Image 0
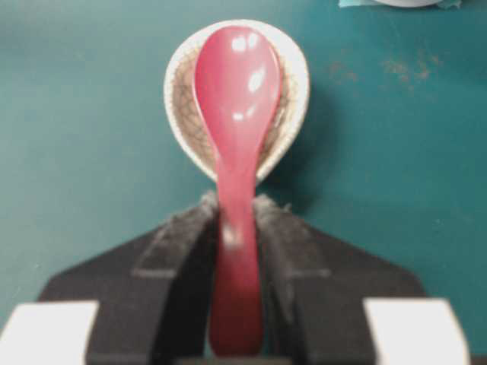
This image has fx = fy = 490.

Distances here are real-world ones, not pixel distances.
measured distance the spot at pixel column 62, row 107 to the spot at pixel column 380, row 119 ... 165 mm
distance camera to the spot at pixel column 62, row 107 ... 264 mm
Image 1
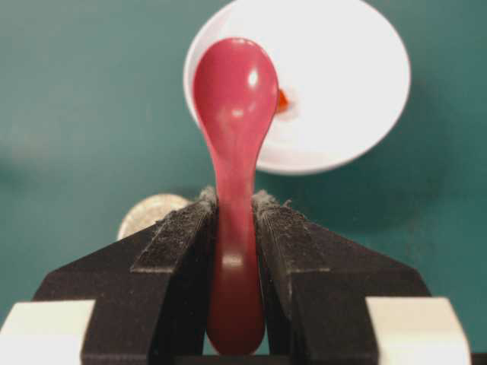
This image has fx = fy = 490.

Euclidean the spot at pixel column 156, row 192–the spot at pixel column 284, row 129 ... 114 mm
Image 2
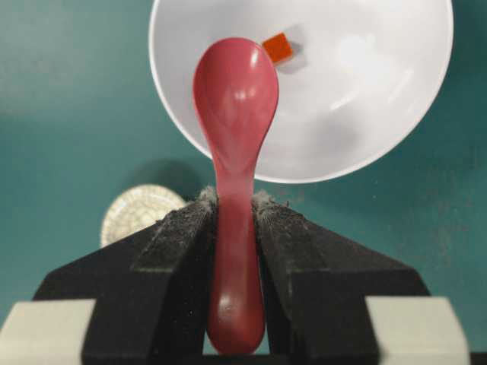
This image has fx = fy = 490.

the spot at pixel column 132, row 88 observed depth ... 345 mm
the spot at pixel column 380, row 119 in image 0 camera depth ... 242 mm
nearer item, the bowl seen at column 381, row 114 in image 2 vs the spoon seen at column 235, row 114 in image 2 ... The spoon
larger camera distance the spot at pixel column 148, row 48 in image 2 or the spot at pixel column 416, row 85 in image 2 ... The spot at pixel column 148, row 48 in image 2
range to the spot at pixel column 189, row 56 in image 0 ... 239 mm
